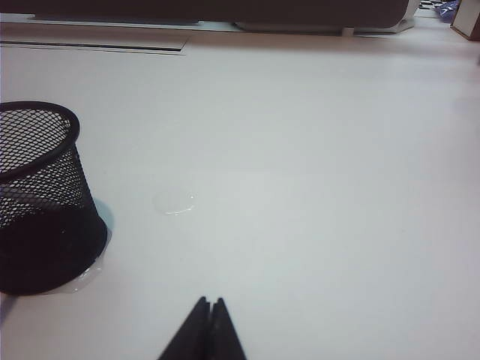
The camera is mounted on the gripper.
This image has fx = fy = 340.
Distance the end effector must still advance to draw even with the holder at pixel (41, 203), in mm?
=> 104 millimeters
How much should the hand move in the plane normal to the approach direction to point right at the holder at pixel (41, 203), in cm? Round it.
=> left: 12 centimeters, down: 4 centimeters
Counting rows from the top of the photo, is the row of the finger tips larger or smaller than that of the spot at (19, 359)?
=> smaller
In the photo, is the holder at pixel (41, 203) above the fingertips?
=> yes
